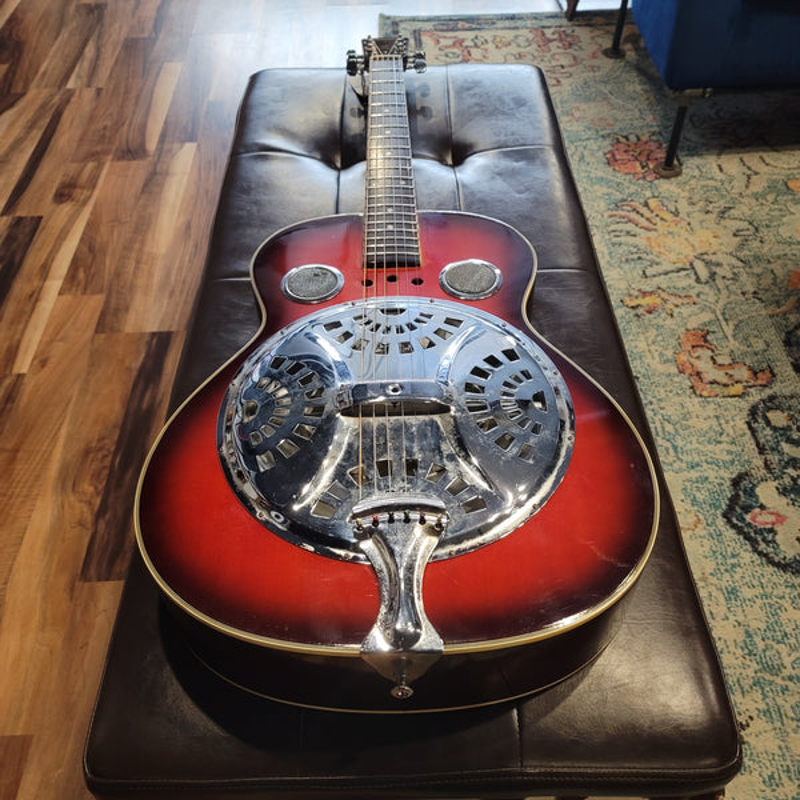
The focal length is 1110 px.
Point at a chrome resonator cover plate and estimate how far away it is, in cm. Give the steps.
Position in the image: (396, 426)
Opposite edges: (218, 434), (572, 415)
Span in the image = sqrt((572 - 218)^2 + (434 - 415)^2) = 355 px
Actual span ≈ 28.9 cm
Distance from the camera = focal length * actual span / span in the image = 1110 * 28.9 / 355 = 90.4 cm
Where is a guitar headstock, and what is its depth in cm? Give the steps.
Position in the image: (384, 51)
Opposite edges: (347, 56), (423, 52)
Span in the image = sqrt((423 - 347)^2 + (56 - 52)^2) = 76 px
Actual span ≈ 8.9 cm
Distance from the camera = focal length * actual span / span in the image = 1110 * 8.9 / 76 = 130.0 cm
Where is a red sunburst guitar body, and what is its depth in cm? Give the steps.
Position in the image: (336, 588)
Opposite edges: (144, 472), (656, 520)
Span in the image = sqrt((656 - 144)^2 + (520 - 472)^2) = 514 px
Actual span ≈ 39.3 cm
Distance from the camera = focal length * actual span / span in the image = 1110 * 39.3 / 514 = 84.9 cm
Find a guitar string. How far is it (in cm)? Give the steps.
Position in the image: (387, 250)
Opposite edges: (379, 490), (391, 54)
Span in the image = sqrt((391 - 379)^2 + (490 - 54)^2) = 436 px
Actual span ≈ 43.6 cm
Distance from the camera = focal length * actual span / span in the image = 1110 * 43.6 / 436 = 111.0 cm
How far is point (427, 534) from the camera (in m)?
0.842
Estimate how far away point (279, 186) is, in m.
1.198
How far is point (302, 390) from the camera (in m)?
0.923
